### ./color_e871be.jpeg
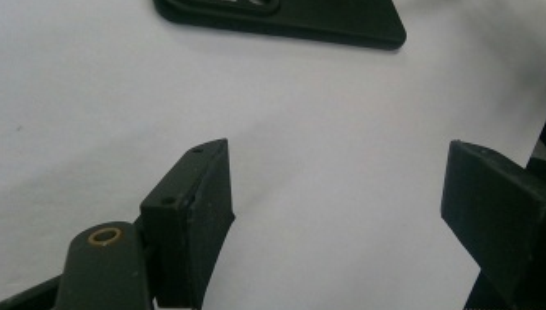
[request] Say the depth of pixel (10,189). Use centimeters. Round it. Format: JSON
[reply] {"estimate_cm": 13}
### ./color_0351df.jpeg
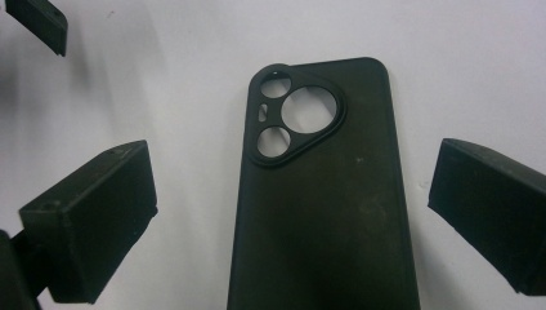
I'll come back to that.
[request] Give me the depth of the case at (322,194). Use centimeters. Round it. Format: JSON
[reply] {"estimate_cm": 13}
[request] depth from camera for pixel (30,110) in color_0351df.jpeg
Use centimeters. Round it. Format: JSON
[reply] {"estimate_cm": 22}
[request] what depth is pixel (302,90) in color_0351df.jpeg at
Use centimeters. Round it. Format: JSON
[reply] {"estimate_cm": 16}
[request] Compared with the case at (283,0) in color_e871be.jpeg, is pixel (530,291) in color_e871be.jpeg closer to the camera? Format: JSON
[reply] {"estimate": true}
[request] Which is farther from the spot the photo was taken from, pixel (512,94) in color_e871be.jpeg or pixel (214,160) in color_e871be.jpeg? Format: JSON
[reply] {"estimate": "pixel (512,94) in color_e871be.jpeg"}
